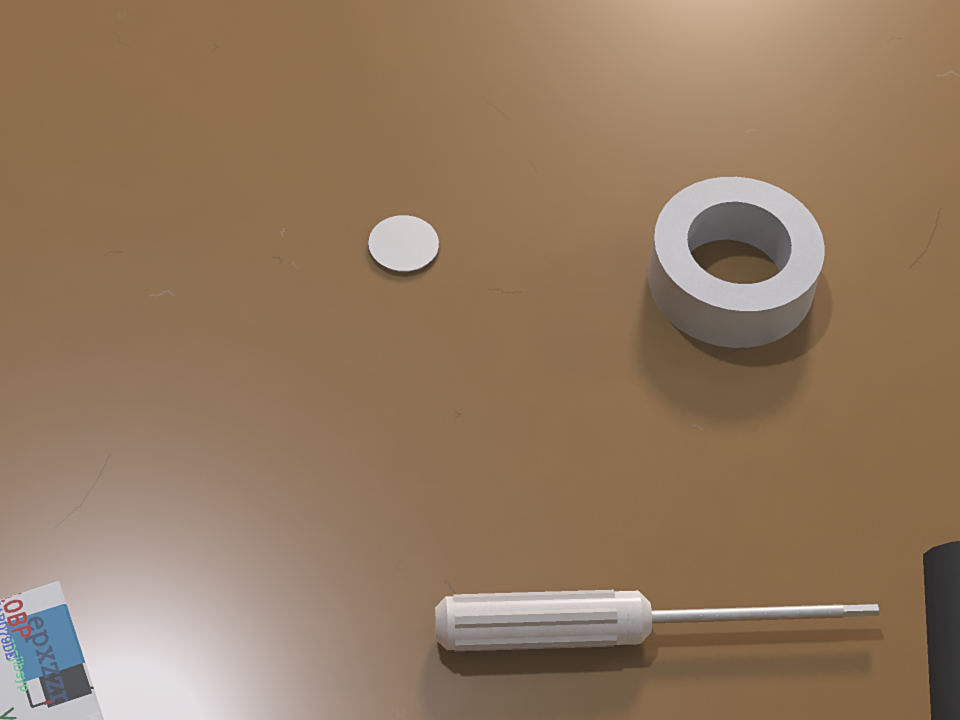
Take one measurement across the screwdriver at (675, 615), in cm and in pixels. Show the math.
Physical size: about 12.3 cm
Opposite edges: (435, 623), (878, 610)
Apparent size = sqrt((878 - 435)^2 + (623 - 610)^2) = 443 px
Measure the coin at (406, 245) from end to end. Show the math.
Physical size: about 2.2 cm
Opposite edges: (368, 245), (438, 245)
Apparent size = 438 - 368 = 70 px
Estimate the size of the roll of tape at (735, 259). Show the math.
Physical size: about 5.5 cm
Opposite edges: (714, 344), (755, 180)
Apparent size = sqrt((755 - 714)^2 + (344 - 180)^2) = 169 px
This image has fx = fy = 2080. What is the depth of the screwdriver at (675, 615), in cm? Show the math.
Depth = focal length * physical size / apparent size = 2080 * 12.3 / 443 = 57.8 cm
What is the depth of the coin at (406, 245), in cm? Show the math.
Depth = focal length * physical size / apparent size = 2080 * 2.2 / 70 = 65.4 cm
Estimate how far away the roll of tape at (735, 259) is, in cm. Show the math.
Depth = focal length * physical size / apparent size = 2080 * 5.5 / 169 = 67.7 cm
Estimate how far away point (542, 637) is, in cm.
56.4
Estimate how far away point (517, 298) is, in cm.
64.2
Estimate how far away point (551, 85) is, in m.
0.693
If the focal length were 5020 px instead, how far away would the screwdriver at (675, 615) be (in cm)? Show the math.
Depth = focal length * physical size / apparent size = 5020 * 12.3 / 443 = 139.4 cm
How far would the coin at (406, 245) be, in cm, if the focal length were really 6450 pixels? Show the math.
Depth = focal length * physical size / apparent size = 6450 * 2.2 / 70 = 202.7 cm
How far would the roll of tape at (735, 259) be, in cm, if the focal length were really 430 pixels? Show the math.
Depth = focal length * physical size / apparent size = 430 * 5.5 / 169 = 14.0 cm
